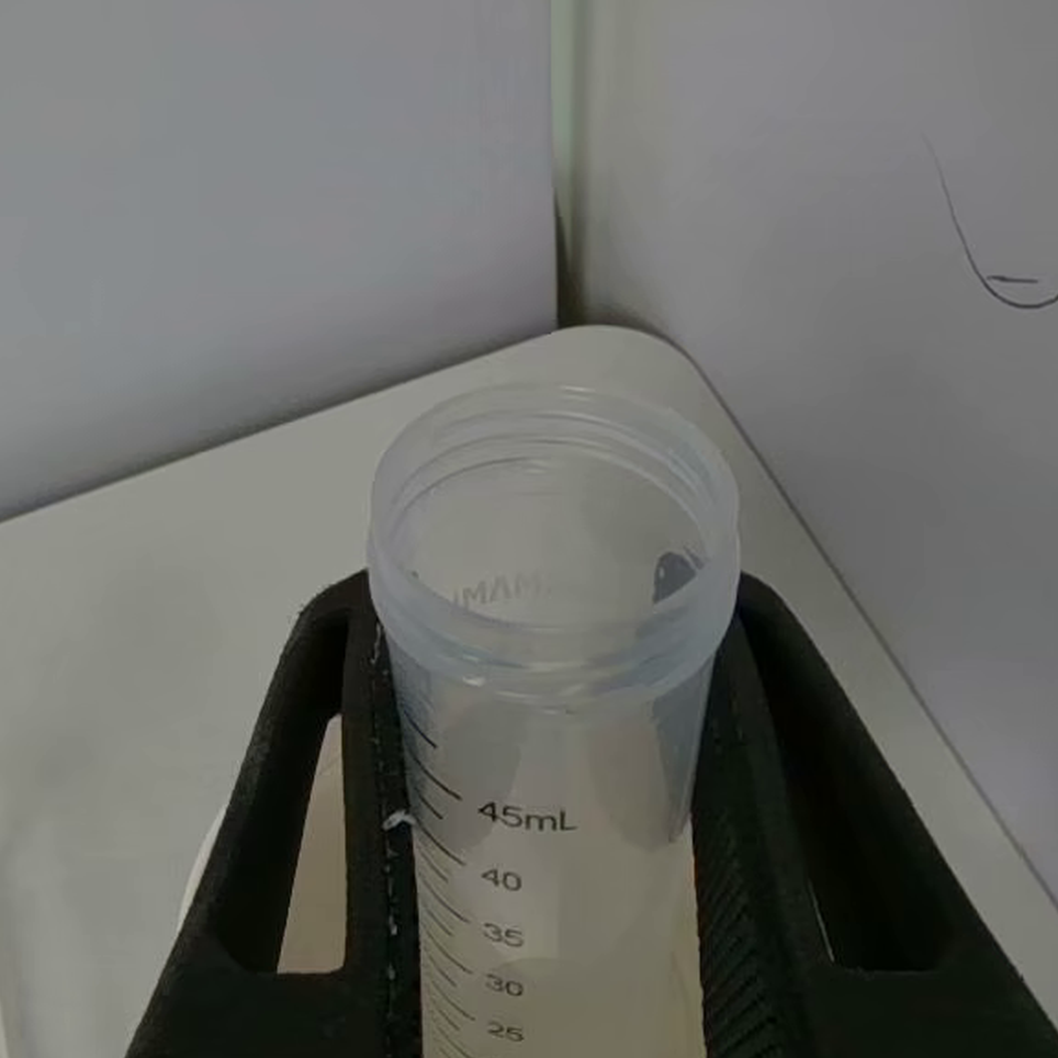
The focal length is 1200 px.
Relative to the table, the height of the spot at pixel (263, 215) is 4.9 cm.
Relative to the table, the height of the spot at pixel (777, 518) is 0.0 cm.
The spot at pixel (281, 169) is 5.8 cm above the table.
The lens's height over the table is 22.8 cm.
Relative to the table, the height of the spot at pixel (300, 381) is 0.0 cm.
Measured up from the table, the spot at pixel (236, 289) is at 3.1 cm.
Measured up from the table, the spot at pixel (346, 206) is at 4.4 cm.
